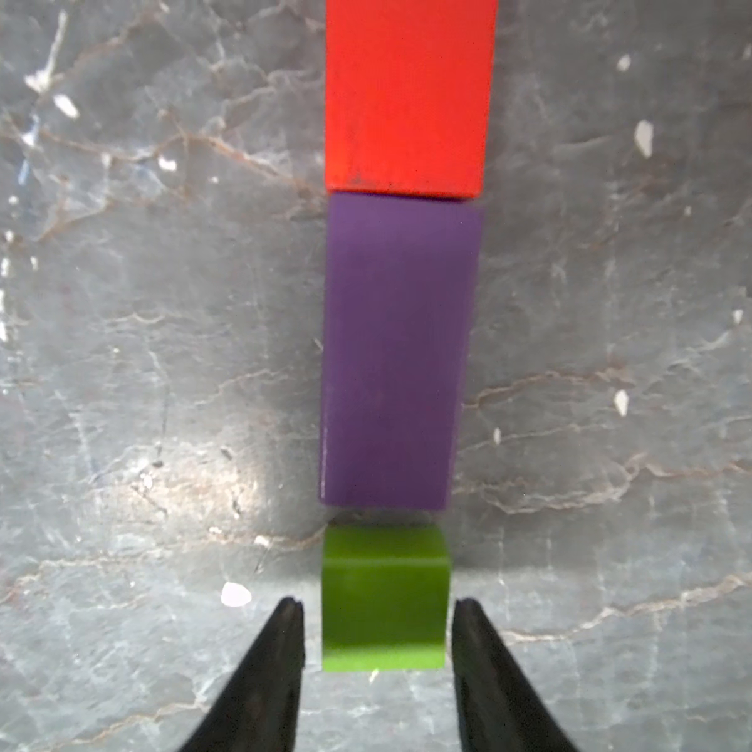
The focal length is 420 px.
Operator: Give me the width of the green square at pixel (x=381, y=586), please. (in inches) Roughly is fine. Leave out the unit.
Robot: 1
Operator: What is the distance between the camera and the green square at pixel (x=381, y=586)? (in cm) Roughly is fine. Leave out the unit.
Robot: 10
